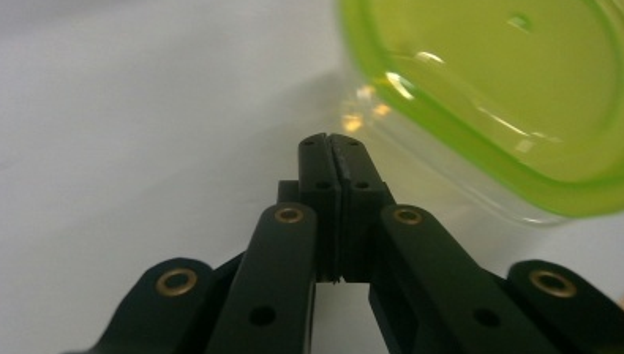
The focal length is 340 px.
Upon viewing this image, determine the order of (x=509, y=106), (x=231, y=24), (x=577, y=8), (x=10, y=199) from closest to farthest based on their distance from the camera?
(x=10, y=199)
(x=231, y=24)
(x=509, y=106)
(x=577, y=8)

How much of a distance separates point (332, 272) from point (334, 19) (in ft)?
0.389

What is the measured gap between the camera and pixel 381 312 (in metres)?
0.079

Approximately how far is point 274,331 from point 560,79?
0.646 ft

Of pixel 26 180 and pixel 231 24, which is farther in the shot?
pixel 231 24

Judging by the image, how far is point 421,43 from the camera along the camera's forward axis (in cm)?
16.1

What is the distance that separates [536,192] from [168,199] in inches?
5.95

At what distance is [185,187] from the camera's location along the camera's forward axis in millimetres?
118

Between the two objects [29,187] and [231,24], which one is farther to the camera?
[231,24]

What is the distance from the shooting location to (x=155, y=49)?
0.132 m

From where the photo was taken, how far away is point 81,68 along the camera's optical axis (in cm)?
12.3

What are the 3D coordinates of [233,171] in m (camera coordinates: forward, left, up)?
(0.123, 0.029, 0.002)

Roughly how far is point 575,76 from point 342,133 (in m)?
0.138

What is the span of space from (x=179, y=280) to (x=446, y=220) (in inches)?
4.26

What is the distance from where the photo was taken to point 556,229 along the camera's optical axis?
14.8 cm

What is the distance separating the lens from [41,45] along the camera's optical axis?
0.123 m

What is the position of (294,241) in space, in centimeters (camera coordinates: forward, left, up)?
(7.0, 0.4, -1.3)

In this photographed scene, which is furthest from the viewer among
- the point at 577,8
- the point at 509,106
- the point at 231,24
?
the point at 577,8

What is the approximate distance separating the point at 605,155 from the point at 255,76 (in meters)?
0.170

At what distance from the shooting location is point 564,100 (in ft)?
0.566

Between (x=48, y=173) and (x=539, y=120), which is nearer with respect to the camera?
(x=48, y=173)

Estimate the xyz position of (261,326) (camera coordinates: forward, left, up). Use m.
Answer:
(0.050, 0.007, -0.022)

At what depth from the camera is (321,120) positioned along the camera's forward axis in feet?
0.452
